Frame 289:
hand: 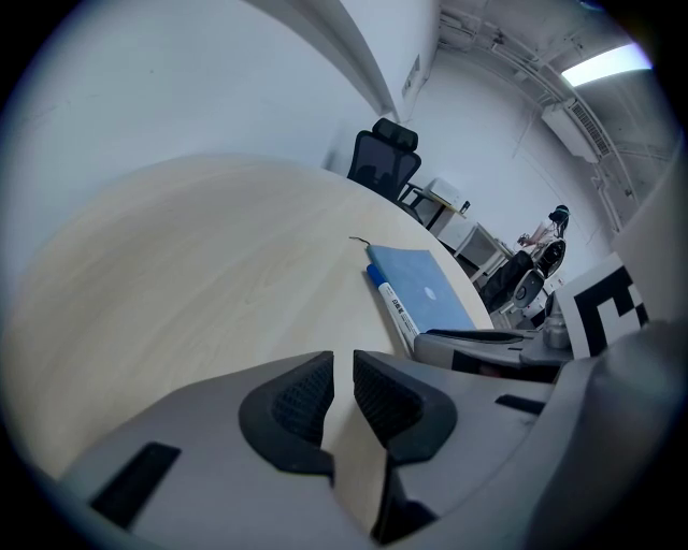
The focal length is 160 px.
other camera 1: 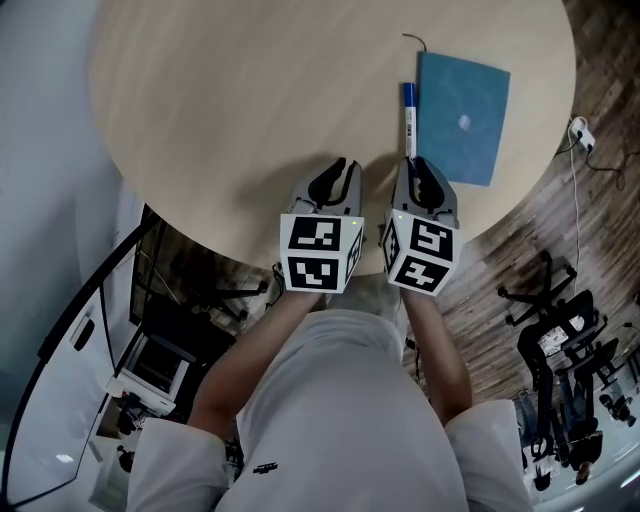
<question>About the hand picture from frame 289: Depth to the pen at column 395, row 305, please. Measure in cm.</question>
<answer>19.3 centimeters</answer>
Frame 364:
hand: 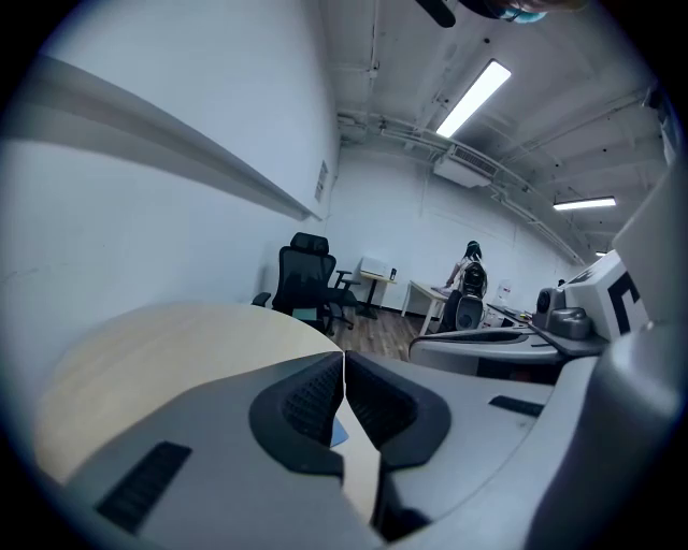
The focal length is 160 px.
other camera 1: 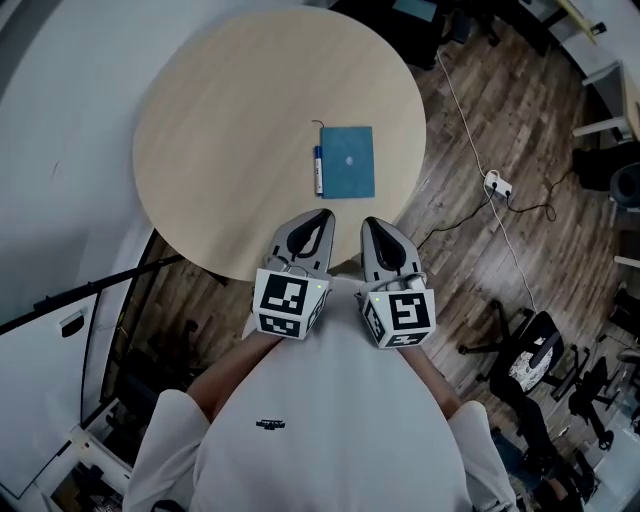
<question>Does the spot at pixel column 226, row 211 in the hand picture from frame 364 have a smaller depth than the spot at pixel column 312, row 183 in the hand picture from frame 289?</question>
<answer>no</answer>
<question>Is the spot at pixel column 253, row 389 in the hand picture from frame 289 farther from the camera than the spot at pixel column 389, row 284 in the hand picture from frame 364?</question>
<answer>no</answer>
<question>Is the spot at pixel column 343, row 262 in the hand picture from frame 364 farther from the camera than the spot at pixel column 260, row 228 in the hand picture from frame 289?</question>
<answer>yes</answer>
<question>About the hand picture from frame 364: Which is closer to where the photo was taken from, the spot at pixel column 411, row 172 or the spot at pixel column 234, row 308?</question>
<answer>the spot at pixel column 234, row 308</answer>
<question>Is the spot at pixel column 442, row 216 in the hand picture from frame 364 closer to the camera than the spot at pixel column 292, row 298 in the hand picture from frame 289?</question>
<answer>no</answer>
